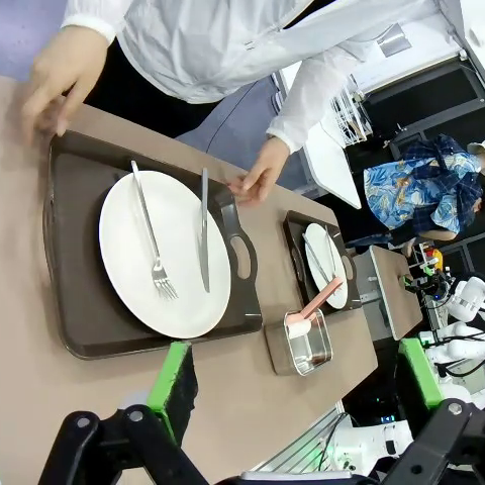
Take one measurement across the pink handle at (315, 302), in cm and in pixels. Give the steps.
Physical size ~ 10.8 cm
Edge pixels: (302, 316), (341, 278)
Apparent size = sqrt((341 - 302)**2 + (316 - 278)**2) = 54 px
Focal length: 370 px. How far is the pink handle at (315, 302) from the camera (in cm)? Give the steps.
Distance = focal length * physical size / apparent size = 370 * 10.8 / 54 = 74.0 cm
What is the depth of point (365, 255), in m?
2.267
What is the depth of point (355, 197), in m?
1.726
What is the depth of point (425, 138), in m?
4.538
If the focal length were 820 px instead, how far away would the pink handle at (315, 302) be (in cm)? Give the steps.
Distance = focal length * physical size / apparent size = 820 * 10.8 / 54 = 164.0 cm
